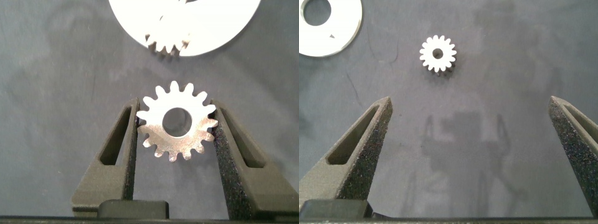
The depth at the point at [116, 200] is 2.5 in.
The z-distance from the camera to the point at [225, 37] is 7.0 in.
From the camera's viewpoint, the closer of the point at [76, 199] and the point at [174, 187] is the point at [76, 199].
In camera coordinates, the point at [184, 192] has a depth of 7.6 in.
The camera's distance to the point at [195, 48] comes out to 7.1 in.
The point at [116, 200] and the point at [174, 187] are 5.5 in apart.
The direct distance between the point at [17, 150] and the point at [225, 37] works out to 8.7 in.
